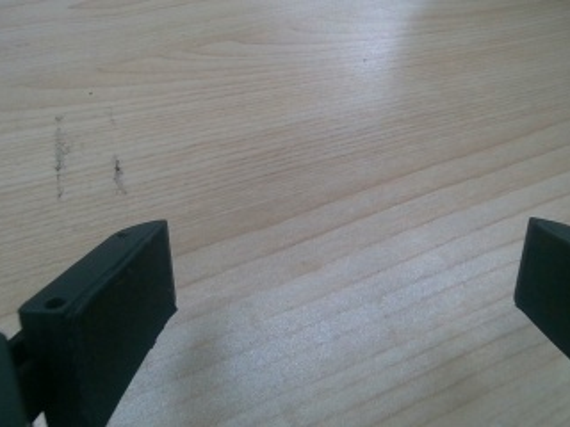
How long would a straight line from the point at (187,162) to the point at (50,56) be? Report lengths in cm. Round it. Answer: approximately 10 centimeters
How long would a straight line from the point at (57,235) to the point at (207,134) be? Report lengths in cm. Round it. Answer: approximately 7 centimeters
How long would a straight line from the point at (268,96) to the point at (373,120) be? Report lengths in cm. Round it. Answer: approximately 5 centimeters
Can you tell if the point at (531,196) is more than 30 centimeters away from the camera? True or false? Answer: false
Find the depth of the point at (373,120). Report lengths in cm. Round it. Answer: approximately 16 centimeters
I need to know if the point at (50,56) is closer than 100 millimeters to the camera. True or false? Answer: false
